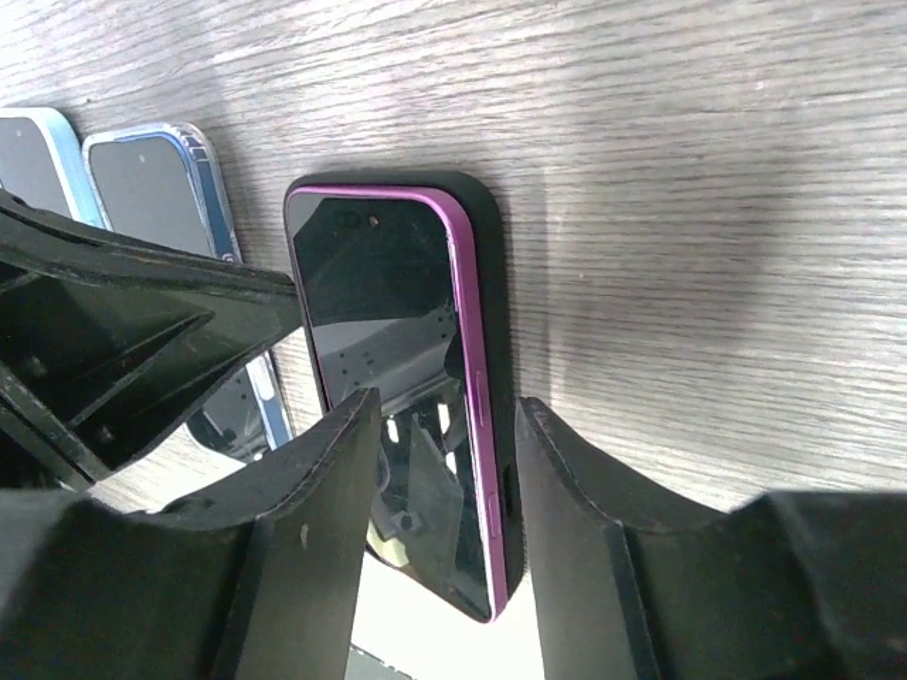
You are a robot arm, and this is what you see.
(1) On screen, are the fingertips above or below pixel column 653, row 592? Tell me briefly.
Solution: The fingertips appear above pixel column 653, row 592 in the photo.
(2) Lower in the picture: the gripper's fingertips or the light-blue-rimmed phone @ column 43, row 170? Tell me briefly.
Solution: The gripper's fingertips are lower in the picture.
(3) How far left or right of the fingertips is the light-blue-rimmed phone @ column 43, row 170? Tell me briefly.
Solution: 0.182 metres left, more or less.
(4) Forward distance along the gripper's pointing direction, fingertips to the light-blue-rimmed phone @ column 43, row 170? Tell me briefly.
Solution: Approx. 0.132 metres.
